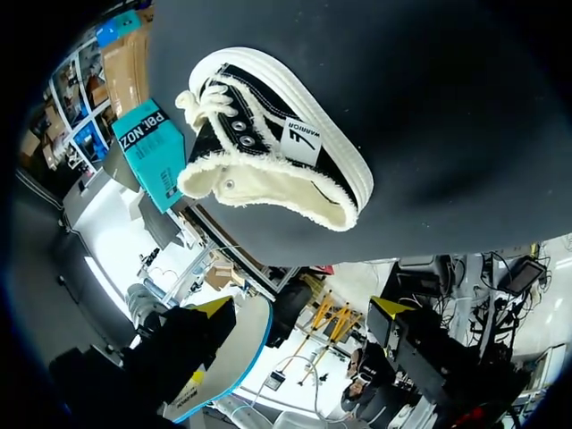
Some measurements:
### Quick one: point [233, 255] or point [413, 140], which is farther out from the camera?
Point [233, 255]

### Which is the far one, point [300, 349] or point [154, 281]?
Point [300, 349]

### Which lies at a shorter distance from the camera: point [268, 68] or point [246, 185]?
Point [268, 68]

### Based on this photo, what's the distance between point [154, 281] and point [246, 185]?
Roughly 188.2 centimeters

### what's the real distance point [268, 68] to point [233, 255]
Roughly 134.7 centimeters

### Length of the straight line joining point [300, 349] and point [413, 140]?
Roughly 338.3 centimeters

